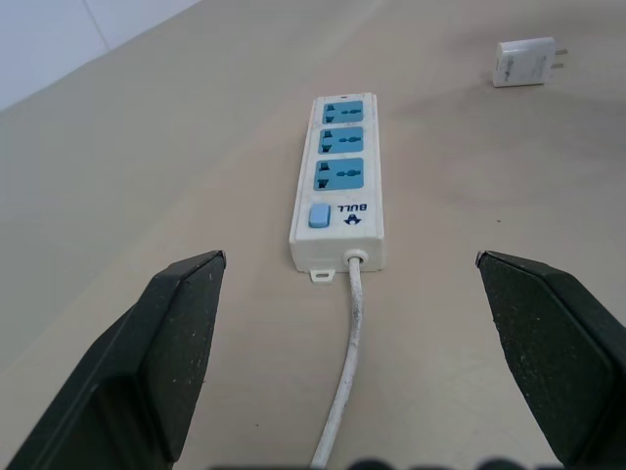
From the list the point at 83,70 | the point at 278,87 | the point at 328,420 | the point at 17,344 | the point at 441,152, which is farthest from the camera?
the point at 83,70

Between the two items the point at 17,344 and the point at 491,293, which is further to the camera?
the point at 17,344

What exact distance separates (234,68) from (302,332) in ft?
1.27

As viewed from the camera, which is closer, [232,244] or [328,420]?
[328,420]

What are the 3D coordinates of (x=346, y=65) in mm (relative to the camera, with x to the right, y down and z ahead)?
(39, -199, 446)

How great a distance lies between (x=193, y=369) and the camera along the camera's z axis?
78mm

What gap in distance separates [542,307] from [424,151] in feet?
0.87

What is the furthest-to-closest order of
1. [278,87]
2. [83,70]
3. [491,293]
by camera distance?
[83,70] > [278,87] > [491,293]

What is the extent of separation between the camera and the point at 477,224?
0.26 m

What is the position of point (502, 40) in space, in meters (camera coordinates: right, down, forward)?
(0.213, -0.221, 0.430)

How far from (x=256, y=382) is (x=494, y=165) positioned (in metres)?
0.23

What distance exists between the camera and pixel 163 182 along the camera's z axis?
0.34 meters

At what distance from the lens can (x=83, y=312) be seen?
0.857 feet

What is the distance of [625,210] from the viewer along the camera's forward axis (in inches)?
9.76

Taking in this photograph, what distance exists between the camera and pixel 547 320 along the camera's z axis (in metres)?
0.07

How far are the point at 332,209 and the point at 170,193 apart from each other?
16.4 cm

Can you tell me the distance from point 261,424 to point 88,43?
60.7 centimetres

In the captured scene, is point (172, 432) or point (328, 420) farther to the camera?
point (328, 420)

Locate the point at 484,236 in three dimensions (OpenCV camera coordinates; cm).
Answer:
(11.2, 0.0, 25.1)

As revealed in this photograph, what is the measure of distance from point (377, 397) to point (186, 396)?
0.14 metres

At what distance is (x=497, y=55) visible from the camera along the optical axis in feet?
1.16

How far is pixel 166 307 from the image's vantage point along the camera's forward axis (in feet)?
0.22

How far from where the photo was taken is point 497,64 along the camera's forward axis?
35.5 cm
